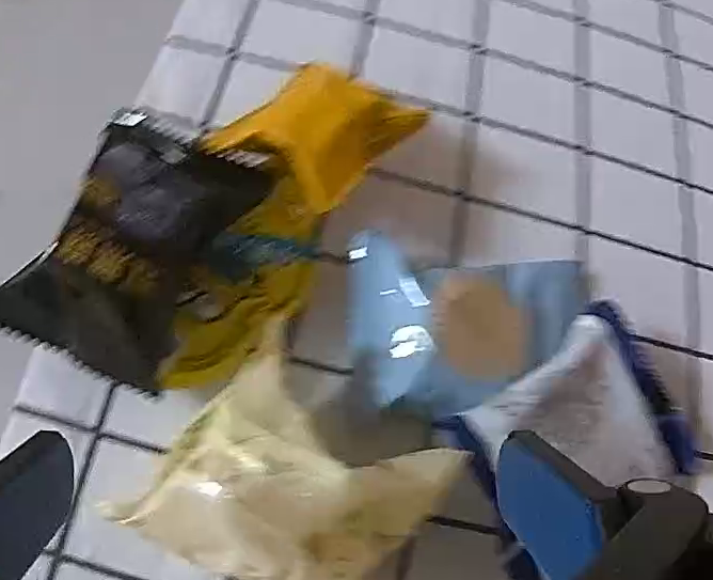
Question: does pixel 344,460 exceed 14 cm in distance from the camera
Answer: yes

Question: does pixel 318,300 exceed 18 cm in distance from the camera
Answer: yes

Question: does pixel 91,207 exceed 9 cm in distance from the camera
Answer: yes

Question: does pixel 234,301 exceed 10 cm in distance from the camera
Answer: yes

Question: does pixel 448,282 exceed 40 cm in distance from the camera
Answer: no

